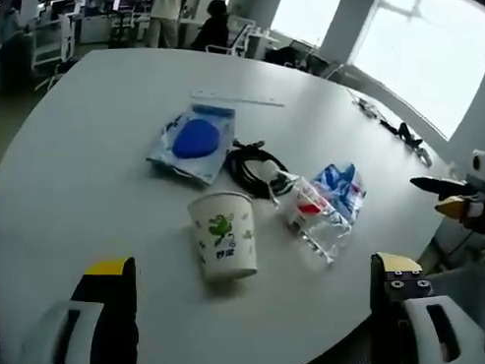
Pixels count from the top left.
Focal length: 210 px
Copying the photo's arrangement of the blue-white packet near 203,169 and the blue floral packet near 338,184 onto a shelf, which side would the blue-white packet near 203,169 occupy, left or right?
A) right
B) left
-> B
Moving leftward in the image from the paper cup, is the gripper heading away from or toward the blue floral packet near 338,184?
A) toward
B) away from
-> B
